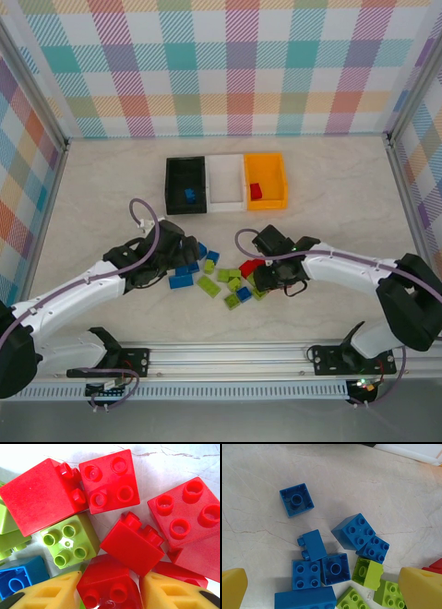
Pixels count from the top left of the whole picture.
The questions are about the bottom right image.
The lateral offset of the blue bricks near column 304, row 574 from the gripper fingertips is 0.8 inches left.
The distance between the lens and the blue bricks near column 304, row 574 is 6.6 inches.
